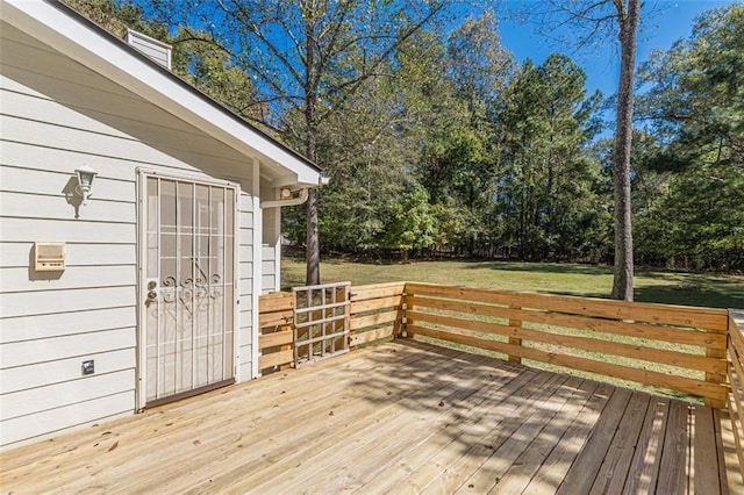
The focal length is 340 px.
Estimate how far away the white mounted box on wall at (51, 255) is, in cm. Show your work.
Edges: (33, 257), (65, 257)
Actual size ≈ 22.7 cm
Size in the image = 65 - 33 = 32 px
Depth = focal length × actual size / size in the image = 340 × 22.7 / 32 = 241.2 cm
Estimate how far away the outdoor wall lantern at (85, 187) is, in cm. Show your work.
Edges: (80, 166), (86, 204)
Actual size ≈ 28.4 cm
Size in the image = √((86 - 80)² + (204 - 166)²) = 38 px
Depth = focal length × actual size / size in the image = 340 × 28.4 / 38 = 254.1 cm
